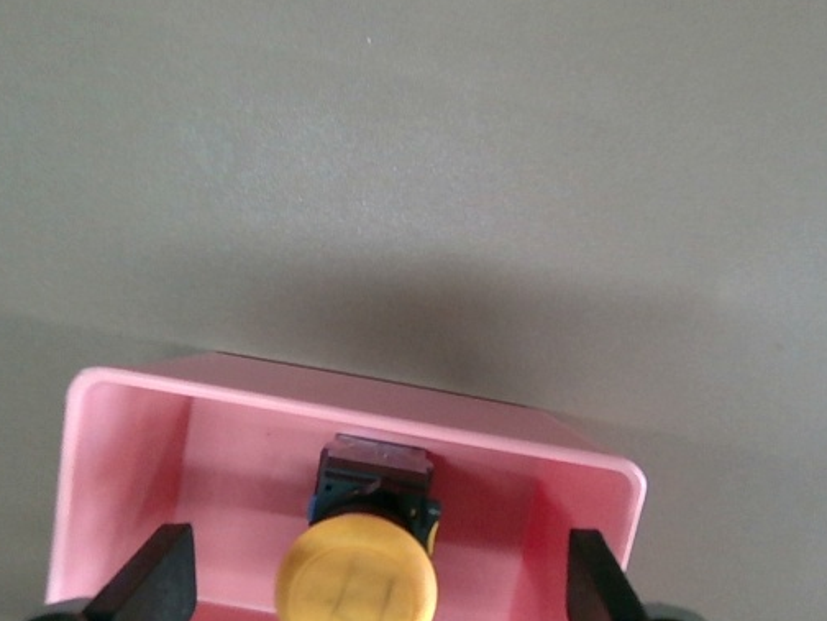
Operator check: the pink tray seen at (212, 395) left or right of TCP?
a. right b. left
b.
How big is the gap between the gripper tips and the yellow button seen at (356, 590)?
0.7 inches
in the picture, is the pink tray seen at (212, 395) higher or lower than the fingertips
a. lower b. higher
b.
